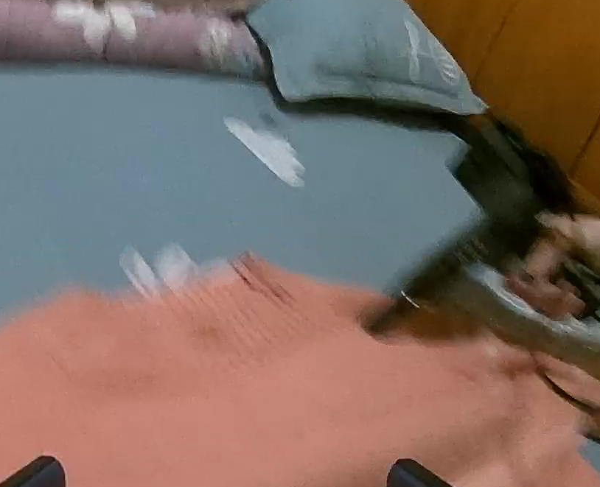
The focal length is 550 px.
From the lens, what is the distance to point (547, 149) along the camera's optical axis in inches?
35.76

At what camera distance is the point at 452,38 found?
1.041m

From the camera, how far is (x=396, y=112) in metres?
1.003

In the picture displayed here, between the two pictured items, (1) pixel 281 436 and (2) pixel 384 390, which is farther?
(2) pixel 384 390

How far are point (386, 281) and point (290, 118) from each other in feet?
1.157

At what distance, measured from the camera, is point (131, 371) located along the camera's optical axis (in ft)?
0.970

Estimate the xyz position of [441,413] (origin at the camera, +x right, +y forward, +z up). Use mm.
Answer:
(100, 357, -113)

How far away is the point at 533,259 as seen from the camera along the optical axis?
39.7cm

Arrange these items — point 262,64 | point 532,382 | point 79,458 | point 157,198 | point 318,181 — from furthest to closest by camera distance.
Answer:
point 262,64 → point 318,181 → point 157,198 → point 532,382 → point 79,458

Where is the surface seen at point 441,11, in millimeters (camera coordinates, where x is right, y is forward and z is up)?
(304, 1059, 492)

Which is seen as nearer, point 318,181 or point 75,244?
point 75,244

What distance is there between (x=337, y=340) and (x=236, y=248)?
0.119 m

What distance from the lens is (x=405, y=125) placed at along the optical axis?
95.9 centimetres

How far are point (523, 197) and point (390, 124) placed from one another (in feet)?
1.869

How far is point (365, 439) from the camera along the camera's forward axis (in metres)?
0.315

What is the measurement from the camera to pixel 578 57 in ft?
2.830

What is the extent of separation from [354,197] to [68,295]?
36.8cm

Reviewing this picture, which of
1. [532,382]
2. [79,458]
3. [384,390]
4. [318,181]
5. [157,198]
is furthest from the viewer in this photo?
[318,181]

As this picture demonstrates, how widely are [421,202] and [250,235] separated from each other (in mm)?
290

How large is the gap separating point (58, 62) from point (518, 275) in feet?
2.041

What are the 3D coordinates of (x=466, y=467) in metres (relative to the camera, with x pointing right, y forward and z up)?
(0.111, 0.323, -0.139)

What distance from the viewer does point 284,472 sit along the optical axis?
27.6 cm

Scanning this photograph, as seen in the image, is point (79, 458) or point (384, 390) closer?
point (79, 458)
